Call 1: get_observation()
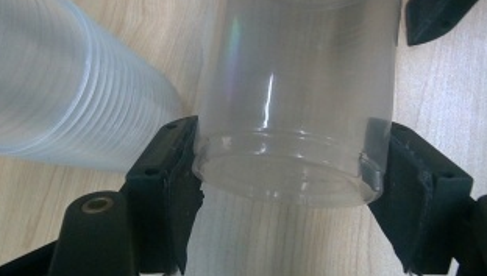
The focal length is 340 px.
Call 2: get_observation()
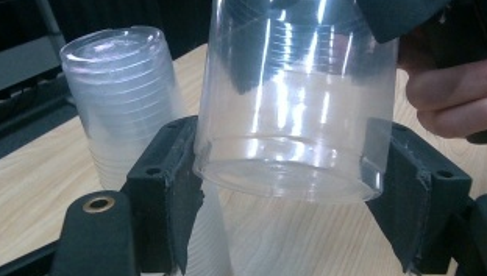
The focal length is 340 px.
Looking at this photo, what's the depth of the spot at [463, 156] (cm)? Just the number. 34.3
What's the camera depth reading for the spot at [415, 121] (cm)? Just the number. 40.4
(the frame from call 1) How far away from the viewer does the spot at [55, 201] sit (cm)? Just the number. 22.8
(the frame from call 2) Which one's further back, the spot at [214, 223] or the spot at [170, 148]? spot at [214, 223]
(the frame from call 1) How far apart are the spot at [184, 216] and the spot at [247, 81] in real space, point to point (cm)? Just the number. 3.8
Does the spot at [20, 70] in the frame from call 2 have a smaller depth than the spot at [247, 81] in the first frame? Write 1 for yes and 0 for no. 0
